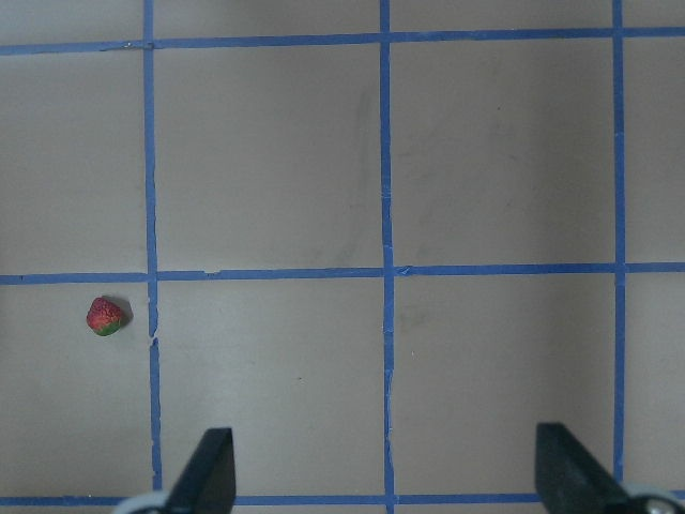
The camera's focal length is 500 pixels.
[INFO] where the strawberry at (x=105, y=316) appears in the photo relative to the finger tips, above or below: above
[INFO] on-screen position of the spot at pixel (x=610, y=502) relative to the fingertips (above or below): below
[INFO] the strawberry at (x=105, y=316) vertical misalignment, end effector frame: down 33 mm
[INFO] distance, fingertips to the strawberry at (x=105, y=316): 409 mm
